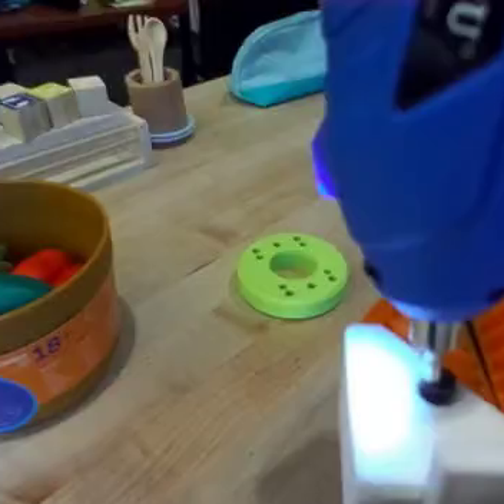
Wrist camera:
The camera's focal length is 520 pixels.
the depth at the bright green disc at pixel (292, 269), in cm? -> 43.2 centimeters
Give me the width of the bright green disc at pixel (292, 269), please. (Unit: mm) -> 86 millimeters
